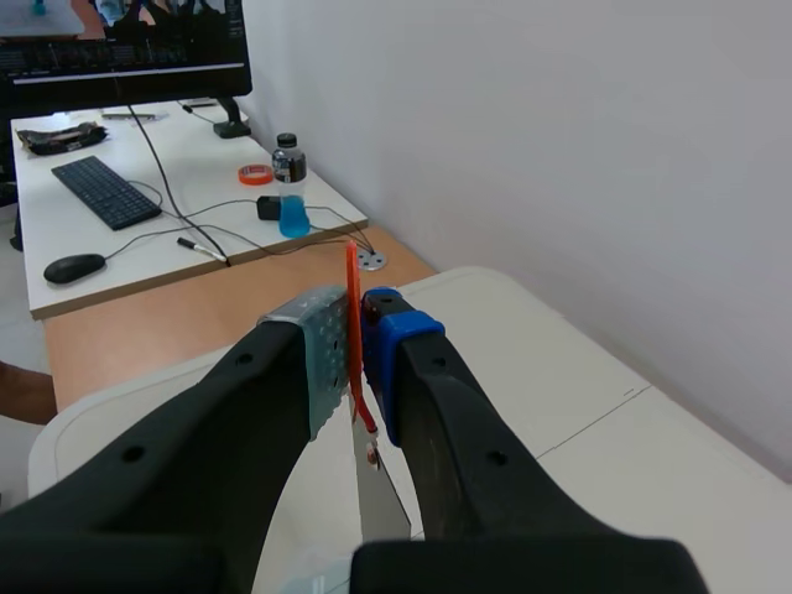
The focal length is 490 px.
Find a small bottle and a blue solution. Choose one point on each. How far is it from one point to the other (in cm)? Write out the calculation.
Small bottle: pixel (290, 166), depth ≈ 96.5 cm
Blue solution: pixel (295, 225), depth ≈ 106.4 cm
Gap in the image plane ≈ 10.6 cm
Depth gap = 106.4 − 96.5 = 9.9 cm
Straight-line distance = √(gap in the image plane² + depth gap²) = √(10.6² + 9.9²) = 14.5 cm
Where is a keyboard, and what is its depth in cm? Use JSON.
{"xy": [103, 191], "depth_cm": 114.7}
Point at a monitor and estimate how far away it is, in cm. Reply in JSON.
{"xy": [72, 55], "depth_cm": 107.9}
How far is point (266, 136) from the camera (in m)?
1.57
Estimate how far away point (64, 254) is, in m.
0.96
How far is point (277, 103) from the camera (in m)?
1.42
